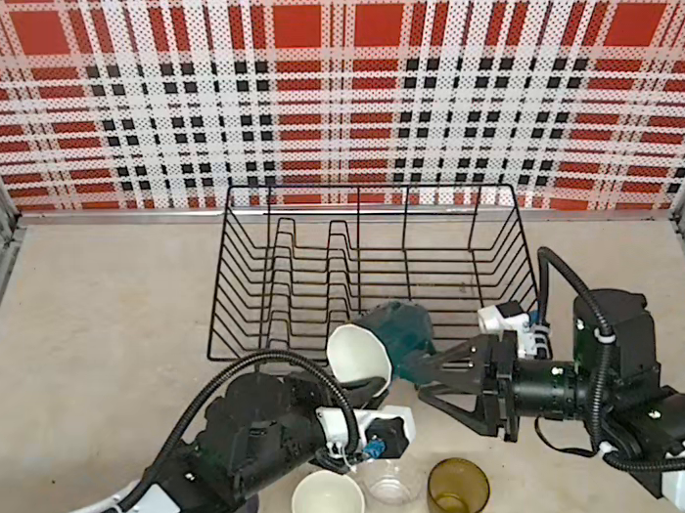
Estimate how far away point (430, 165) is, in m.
1.235
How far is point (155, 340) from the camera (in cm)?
108.1
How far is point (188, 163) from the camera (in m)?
1.215
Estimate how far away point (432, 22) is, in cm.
100.9
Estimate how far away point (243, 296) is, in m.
1.075
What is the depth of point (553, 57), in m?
1.062
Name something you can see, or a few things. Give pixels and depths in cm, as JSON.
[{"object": "amber glass cup", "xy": [458, 491], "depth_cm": 90.1}]
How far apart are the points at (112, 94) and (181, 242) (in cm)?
26.4
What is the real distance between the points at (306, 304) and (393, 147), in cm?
32.1
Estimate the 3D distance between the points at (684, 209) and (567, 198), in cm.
19.7
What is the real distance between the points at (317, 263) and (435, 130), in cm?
29.8
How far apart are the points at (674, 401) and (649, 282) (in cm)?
56.9
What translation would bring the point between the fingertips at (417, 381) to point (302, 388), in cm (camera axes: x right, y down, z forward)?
-11.9, 0.3, -2.9
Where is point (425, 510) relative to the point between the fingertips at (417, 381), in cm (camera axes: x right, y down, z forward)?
2.9, 17.9, 13.9
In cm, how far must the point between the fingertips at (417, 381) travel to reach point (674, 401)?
24.2
